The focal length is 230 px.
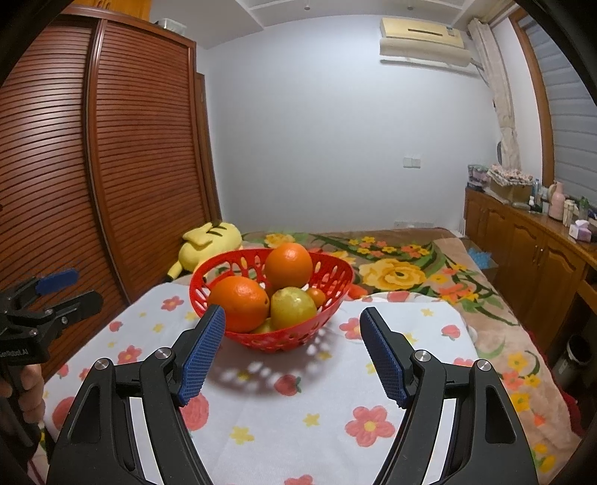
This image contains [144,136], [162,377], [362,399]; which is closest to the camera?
[162,377]

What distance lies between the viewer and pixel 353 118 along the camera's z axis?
1768mm

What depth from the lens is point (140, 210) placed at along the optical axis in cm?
83.7

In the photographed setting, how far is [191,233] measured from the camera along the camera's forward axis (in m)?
1.09

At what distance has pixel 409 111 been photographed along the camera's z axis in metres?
1.60

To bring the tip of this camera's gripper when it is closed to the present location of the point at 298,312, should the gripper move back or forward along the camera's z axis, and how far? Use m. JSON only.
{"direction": "forward", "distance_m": 0.139}

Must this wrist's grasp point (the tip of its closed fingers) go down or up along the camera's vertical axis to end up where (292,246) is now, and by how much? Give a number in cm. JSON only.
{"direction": "up", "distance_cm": 3.8}

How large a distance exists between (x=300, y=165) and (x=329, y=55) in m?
1.16

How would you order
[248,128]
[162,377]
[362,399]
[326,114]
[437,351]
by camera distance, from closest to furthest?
1. [162,377]
2. [362,399]
3. [437,351]
4. [326,114]
5. [248,128]

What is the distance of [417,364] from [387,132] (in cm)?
214.0

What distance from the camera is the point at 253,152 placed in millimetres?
2126

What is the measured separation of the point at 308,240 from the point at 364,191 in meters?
0.96

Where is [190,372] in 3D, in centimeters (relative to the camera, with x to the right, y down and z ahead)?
(-3.9, 4.7, 7.1)

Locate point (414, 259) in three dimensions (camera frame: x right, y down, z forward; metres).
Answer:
(0.631, 0.062, 1.071)

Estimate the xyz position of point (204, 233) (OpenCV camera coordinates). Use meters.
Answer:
(-0.448, -0.070, 1.111)

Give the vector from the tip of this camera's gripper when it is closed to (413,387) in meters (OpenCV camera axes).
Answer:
(0.041, 0.013, -0.068)

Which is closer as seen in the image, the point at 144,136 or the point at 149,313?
the point at 149,313

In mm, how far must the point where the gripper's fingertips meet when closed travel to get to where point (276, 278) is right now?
237

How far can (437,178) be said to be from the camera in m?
1.77

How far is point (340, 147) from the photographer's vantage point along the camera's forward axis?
191.5 centimetres

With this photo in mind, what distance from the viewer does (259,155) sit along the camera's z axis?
2125 millimetres

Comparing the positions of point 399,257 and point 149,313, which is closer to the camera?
point 149,313

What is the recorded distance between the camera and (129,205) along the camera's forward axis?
768mm

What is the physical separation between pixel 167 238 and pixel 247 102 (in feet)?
5.47

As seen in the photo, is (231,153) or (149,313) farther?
(231,153)

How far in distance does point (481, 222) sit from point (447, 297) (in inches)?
50.75

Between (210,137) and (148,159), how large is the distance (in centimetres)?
153.5
